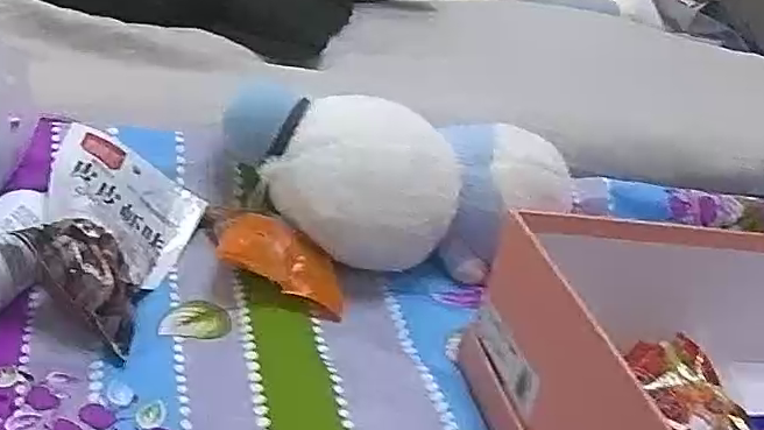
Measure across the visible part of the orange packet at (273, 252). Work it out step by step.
Physical span: about 10.2 cm
Endpoints: (216, 220), (344, 292)
Span in pixels = sqrt((344 - 216)^2 + (292 - 220)^2) = 147 px
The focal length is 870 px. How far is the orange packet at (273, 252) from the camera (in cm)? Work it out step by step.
Depth = focal length * physical span / span in pixels = 870 * 10.2 / 147 = 60.4 cm
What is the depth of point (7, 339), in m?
0.497
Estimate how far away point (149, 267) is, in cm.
58.0
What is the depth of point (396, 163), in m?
0.595
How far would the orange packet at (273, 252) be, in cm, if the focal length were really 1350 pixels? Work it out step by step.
Depth = focal length * physical span / span in pixels = 1350 * 10.2 / 147 = 93.7 cm
